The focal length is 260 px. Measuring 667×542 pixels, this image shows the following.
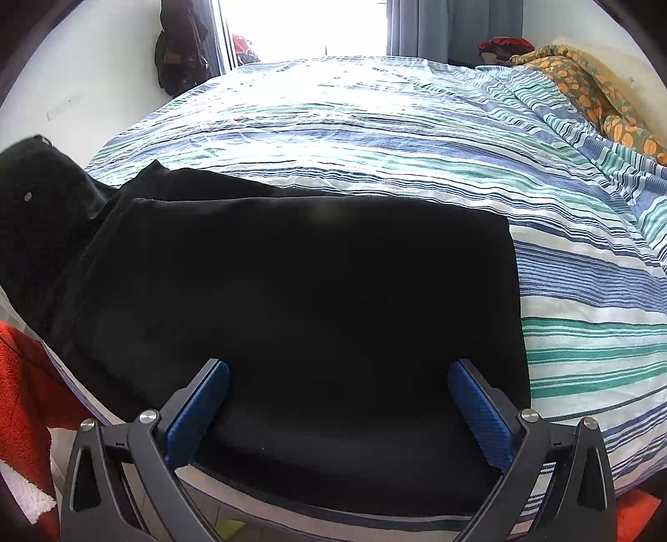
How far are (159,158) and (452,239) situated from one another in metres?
0.444

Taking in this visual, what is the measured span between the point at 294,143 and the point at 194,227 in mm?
200

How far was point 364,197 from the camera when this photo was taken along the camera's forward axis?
141 millimetres

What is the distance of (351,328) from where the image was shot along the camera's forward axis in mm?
117

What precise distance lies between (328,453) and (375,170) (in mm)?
223

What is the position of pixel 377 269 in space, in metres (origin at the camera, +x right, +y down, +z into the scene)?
(0.020, -0.008, 0.126)

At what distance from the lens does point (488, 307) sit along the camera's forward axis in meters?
0.117

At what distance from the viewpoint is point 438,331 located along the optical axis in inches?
4.49

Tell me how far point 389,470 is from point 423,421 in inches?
1.01

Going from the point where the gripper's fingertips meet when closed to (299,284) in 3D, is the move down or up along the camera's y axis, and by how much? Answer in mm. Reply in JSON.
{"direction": "up", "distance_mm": 38}

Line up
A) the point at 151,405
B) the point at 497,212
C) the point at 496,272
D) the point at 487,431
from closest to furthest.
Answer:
the point at 487,431
the point at 151,405
the point at 496,272
the point at 497,212

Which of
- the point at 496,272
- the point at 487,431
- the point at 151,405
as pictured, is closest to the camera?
the point at 487,431

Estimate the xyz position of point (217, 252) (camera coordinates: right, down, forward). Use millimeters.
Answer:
(-67, -19, 132)

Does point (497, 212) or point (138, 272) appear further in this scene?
point (497, 212)

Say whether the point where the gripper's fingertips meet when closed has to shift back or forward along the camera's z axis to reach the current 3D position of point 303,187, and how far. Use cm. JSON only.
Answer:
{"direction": "forward", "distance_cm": 7.6}

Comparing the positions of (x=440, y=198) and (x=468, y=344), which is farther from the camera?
(x=440, y=198)

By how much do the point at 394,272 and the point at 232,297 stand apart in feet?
0.271

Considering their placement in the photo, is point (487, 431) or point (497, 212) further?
point (497, 212)

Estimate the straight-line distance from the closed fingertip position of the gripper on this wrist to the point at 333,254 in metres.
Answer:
0.053

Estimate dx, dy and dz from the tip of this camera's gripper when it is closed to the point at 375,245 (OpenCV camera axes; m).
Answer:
(0.019, -0.058, 0.001)

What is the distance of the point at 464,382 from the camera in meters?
0.091

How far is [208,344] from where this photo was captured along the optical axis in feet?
0.374

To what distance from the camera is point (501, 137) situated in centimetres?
30.0

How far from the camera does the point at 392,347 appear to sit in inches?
4.43

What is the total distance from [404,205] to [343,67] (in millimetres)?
1097

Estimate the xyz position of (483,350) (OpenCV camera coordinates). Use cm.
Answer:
(7.1, 3.1, 10.8)

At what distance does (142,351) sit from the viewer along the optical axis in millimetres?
110
